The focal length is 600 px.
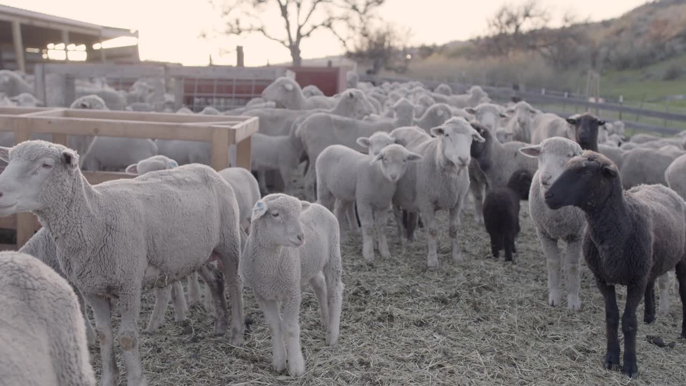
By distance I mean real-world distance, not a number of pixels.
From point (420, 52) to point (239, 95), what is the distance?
44030 mm

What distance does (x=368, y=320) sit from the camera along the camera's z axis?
5305mm

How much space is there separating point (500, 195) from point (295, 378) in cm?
396

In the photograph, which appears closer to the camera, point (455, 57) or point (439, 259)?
point (439, 259)

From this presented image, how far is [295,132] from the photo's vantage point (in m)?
10.0

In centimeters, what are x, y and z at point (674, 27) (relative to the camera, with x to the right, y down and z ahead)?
(2625, -1314, 4753)

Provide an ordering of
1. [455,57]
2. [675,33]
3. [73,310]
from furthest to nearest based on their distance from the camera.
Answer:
[455,57], [675,33], [73,310]

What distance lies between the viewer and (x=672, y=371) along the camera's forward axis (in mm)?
4629

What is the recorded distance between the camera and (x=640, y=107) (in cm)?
1883

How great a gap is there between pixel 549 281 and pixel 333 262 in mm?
2376

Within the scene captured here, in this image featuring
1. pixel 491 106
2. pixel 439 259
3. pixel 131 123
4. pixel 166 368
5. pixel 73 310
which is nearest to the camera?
pixel 73 310

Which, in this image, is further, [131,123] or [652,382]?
[131,123]

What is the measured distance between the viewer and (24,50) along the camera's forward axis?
99.5 feet

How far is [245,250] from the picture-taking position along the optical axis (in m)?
4.33

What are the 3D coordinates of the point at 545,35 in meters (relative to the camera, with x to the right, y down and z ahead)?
(16.25, -12.60, 48.09)

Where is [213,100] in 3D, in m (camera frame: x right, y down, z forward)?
(-3.03, -2.16, 14.05)

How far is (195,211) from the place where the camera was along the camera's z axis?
427cm

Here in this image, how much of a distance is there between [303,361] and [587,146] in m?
5.36

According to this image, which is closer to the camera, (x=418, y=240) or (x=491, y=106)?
(x=418, y=240)

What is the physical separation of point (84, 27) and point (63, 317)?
2435 centimetres

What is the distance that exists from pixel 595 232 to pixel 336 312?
2.09 meters

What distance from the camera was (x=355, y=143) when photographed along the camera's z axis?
9.66m

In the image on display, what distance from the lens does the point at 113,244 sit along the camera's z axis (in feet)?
12.1
